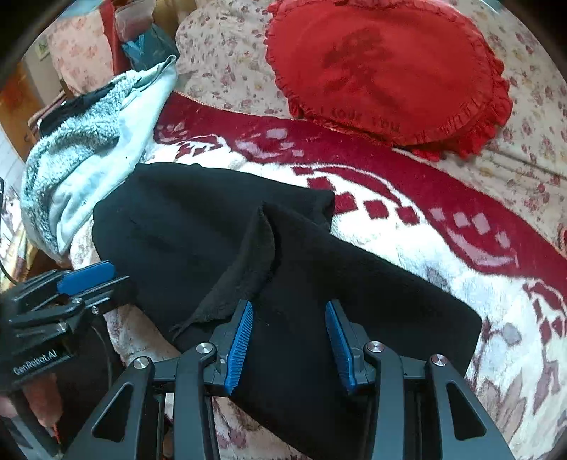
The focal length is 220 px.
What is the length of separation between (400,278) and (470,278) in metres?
0.095

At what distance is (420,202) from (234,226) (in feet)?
0.575

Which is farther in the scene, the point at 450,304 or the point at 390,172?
the point at 390,172

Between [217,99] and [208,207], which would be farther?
[217,99]

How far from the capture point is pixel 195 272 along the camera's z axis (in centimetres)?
15.3

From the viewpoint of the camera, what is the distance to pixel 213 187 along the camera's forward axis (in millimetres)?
178

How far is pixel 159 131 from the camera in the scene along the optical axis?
36.9 centimetres

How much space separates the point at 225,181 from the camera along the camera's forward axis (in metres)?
0.180

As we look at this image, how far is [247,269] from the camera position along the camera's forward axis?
0.136m

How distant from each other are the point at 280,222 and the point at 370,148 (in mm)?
186

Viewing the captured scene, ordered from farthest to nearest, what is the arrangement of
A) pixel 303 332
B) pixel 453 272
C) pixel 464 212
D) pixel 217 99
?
pixel 217 99 > pixel 464 212 > pixel 453 272 > pixel 303 332

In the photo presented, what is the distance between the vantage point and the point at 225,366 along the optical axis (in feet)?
0.234

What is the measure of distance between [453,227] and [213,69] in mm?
679

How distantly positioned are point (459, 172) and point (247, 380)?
0.431m

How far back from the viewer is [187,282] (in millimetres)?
150

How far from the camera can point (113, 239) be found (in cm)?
17.9

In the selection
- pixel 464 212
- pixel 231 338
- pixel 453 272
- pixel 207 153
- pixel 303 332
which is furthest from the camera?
pixel 207 153

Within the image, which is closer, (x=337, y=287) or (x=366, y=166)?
(x=337, y=287)

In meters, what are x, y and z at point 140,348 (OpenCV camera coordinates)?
(-0.137, 0.093, 0.160)

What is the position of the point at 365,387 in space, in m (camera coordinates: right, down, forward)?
(0.029, 0.048, 0.063)

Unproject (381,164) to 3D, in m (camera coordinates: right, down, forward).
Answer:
(0.109, -0.097, 0.216)

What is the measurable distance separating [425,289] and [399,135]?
28.2 centimetres

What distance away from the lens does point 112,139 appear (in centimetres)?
28.8
